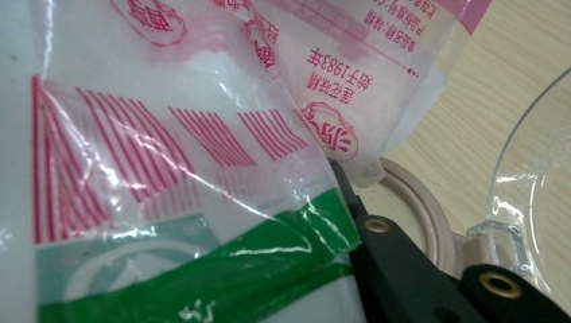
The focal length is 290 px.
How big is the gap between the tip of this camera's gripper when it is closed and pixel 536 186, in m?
0.212

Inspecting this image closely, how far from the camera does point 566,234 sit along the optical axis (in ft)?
0.653

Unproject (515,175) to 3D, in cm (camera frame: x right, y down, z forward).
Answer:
(18.0, 1.0, 22.5)

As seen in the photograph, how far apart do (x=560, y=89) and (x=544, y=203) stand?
0.128 meters

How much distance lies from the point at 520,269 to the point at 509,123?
12.9 cm

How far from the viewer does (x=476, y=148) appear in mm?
241

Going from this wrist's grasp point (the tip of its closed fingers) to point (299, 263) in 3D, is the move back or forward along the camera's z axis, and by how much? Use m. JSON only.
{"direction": "back", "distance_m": 0.049}

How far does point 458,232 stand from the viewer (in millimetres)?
206

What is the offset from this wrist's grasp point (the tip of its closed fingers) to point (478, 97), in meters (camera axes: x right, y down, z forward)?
(0.172, -0.068, 0.157)

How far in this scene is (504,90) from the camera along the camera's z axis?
272 millimetres

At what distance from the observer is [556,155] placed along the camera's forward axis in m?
0.232

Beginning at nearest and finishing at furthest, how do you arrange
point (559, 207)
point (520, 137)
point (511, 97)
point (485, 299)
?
1. point (485, 299)
2. point (559, 207)
3. point (520, 137)
4. point (511, 97)

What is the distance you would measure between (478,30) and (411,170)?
0.209m

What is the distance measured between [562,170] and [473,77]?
11.1cm

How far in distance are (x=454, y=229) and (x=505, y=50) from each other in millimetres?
218

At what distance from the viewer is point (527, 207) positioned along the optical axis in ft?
0.693

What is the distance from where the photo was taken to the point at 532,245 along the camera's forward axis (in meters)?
0.197

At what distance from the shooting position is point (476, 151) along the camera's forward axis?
0.239m

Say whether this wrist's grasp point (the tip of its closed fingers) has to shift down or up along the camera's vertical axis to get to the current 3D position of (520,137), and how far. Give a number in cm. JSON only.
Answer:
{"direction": "up", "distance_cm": 2.9}

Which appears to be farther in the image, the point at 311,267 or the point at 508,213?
the point at 508,213

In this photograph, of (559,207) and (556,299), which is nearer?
(556,299)

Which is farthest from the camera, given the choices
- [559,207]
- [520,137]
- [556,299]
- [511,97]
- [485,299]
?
[511,97]

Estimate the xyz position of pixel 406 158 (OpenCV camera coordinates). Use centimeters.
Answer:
(10.1, -0.3, 24.1)

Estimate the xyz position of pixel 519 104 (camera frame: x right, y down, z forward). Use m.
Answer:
(0.213, -0.053, 0.263)

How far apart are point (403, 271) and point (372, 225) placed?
0.063 feet

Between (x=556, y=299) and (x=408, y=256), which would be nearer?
(x=408, y=256)

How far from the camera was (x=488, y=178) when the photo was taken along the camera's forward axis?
226 millimetres
